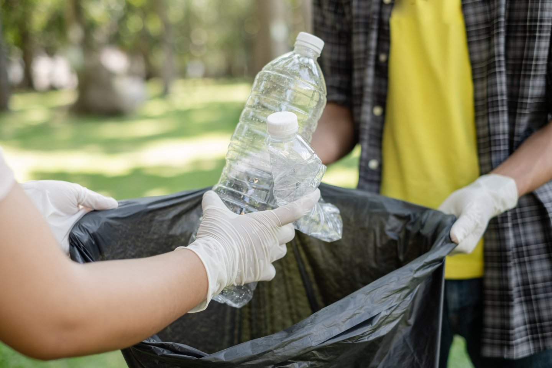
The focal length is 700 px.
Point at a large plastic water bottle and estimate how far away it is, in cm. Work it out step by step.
Location: (250, 133)
Endpoints: (215, 299), (303, 32)
Size in the image = √((303 − 215)² + (299 − 32)²) = 281 px
Actual size ≈ 34.7 cm
Distance = focal length × actual size / size in the image = 700 × 34.7 / 281 = 86.4 cm
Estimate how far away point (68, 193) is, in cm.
68.8
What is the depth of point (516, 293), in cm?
78.4
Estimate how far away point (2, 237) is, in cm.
50.1
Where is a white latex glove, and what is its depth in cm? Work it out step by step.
Location: (244, 242)
Endpoints: (191, 311), (319, 197)
Size in the image = √((319 − 191)² + (311 − 197)²) = 171 px
Actual size ≈ 16.1 cm
Distance = focal length × actual size / size in the image = 700 × 16.1 / 171 = 65.9 cm
